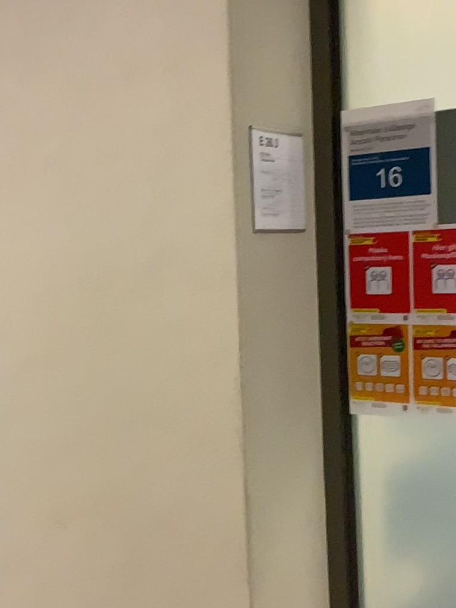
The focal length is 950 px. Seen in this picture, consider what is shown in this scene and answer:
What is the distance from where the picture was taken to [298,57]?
78.6 inches

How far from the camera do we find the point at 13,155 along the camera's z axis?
7.29 feet

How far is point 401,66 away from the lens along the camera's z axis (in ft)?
6.75

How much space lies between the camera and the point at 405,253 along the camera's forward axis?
2043mm

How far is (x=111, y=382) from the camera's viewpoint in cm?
210

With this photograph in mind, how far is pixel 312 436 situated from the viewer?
204 cm

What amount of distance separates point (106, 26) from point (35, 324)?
700mm

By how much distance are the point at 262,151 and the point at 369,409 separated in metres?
0.63

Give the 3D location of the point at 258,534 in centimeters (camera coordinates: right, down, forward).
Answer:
(6, 47, 196)

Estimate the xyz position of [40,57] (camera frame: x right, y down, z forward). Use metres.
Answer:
(-0.43, -0.56, 2.16)

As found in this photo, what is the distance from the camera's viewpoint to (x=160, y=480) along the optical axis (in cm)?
205

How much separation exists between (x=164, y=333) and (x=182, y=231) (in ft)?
0.73

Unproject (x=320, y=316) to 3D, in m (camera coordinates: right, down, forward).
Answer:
(0.21, 0.03, 2.15)

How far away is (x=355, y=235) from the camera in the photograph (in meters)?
2.11

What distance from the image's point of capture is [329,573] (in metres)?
2.18
